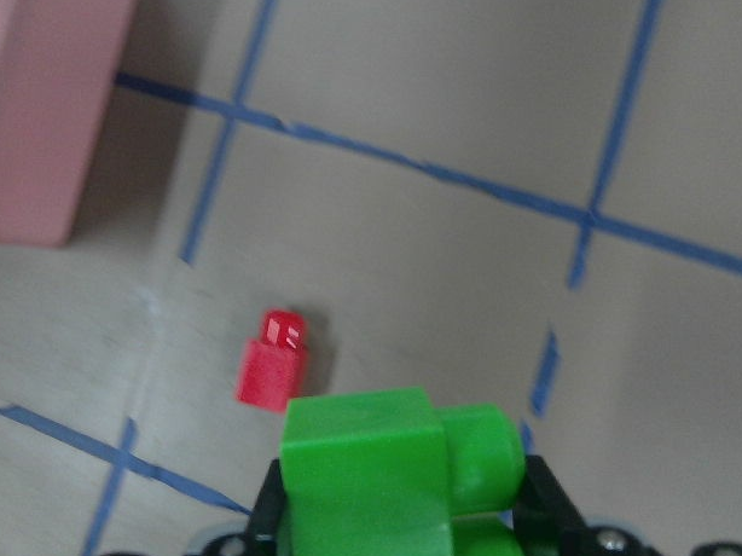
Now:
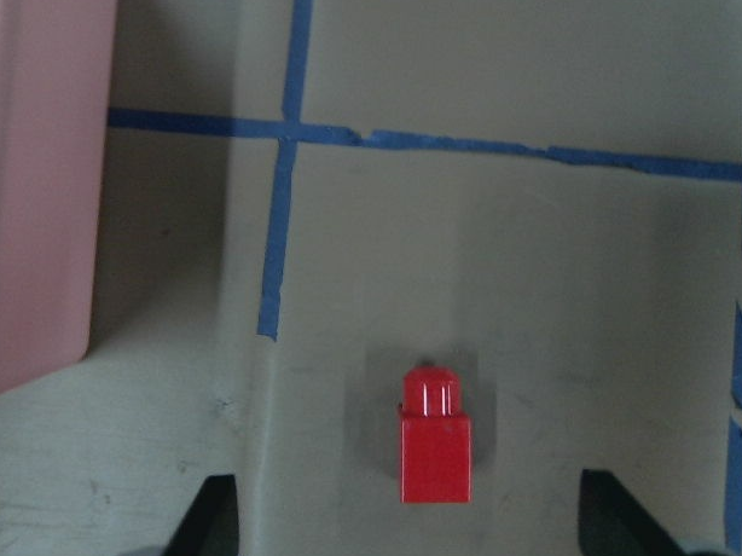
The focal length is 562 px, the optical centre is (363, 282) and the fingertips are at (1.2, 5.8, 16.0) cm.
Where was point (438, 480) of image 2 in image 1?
[266, 391]
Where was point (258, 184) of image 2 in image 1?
[202, 146]
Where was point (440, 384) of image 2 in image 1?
[288, 324]
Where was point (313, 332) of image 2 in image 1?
[217, 267]
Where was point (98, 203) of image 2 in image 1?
[92, 134]
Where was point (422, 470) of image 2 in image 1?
[255, 381]
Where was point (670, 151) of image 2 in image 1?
[522, 184]
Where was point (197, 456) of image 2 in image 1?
[117, 335]
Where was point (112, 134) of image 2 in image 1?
[116, 91]
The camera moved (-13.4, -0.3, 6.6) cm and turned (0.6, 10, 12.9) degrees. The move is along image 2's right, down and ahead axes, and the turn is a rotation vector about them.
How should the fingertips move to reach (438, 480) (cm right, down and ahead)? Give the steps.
Same point in image 1: (266, 391)
Lens distortion: small
Corrected for the turn = (266, 391) rotated by (-0.6, -10, -12.9) degrees = (191, 433)
Shift in x = 191 - 438 = -247 px
Pixels from centre = 191 - 363 = -172 px
Depth = (focal length × move right - pixels from centre × move ahead) / shift = (562 × (-13.4) - (-172) × 6.6) / (-247) = (-7530.8 - (-1135.2)) / (-247) = -6395.6 / (-247) = 25.9 cm
Right of the camera = (x - centre x) × depth / focal length = (438 - 363) × 25.9 / 562 = 3.5 cm
Down from the camera = (y - centre y) × depth / focal length = (480 - 282) × 25.9 / 562 = 9.1 cm
From the fingertips = (right, down, depth) - fingertips = (3.5, 9.1, 25.9) - (1.2, 5.8, 16.0) = (2.3, 3.3, 9.9) cm
Between the fingers? no
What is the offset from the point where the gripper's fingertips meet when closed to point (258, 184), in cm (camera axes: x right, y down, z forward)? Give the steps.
Same point in image 1: (202, 146)
Lens distortion: small
Corrected for the turn = (202, 146) rotated by (-0.6, -10, -12.9) degrees = (62, 196)
Shift in x = 62 - 258 = -196 px
Pixels from centre = 62 - 363 = -301 px
Depth = (focal length × move right - pixels from centre × move ahead) / shift = (562 × (-13.4) - (-301) × 6.6) / (-196) = (-7530.8 - (-1986.6)) / (-196) = -5544.2 / (-196) = 28.3 cm
Right of the camera = (x - centre x) × depth / focal length = (258 - 363) × 28.3 / 562 = -5.3 cm
Down from the camera = (y - centre y) × depth / focal length = (184 - 282) × 28.3 / 562 = -4.9 cm
From the fingertips = (right, down, depth) - fingertips = (-5.3, -4.9, 28.3) - (1.2, 5.8, 16.0) = (-6.5, -10.7, 12.3) cm
Between the fingers? no
